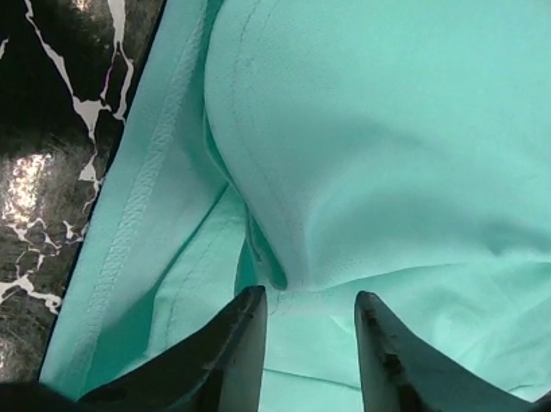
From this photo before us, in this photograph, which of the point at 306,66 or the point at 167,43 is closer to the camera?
the point at 167,43

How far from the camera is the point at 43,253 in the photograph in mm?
178

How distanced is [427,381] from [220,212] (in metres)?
0.137

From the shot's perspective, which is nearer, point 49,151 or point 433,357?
point 433,357

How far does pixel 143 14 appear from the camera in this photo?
0.517 feet

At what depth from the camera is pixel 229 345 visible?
0.318 feet

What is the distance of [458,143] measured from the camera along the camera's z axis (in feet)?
0.817

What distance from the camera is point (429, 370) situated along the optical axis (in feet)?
0.275

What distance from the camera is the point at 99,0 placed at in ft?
0.492

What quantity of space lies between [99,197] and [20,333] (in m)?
0.057

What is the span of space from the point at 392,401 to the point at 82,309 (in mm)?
153

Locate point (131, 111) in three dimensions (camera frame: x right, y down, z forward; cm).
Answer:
(-4.4, -2.9, 16.8)

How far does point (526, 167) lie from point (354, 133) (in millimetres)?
128

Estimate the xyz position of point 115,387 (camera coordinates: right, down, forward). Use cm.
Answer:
(-2.3, 2.7, 7.7)

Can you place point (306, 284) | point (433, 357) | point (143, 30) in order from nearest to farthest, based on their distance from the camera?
1. point (433, 357)
2. point (143, 30)
3. point (306, 284)

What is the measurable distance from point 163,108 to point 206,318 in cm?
9.6

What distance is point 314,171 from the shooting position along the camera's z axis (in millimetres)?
208

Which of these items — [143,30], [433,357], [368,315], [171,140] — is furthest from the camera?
[171,140]

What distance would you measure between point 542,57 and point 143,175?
0.636 feet

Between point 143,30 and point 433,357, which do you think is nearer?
point 433,357

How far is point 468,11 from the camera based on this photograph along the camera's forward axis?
208 millimetres

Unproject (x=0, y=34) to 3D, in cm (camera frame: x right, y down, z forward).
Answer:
(-7.1, -4.4, 14.2)

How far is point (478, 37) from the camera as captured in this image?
8.64 inches
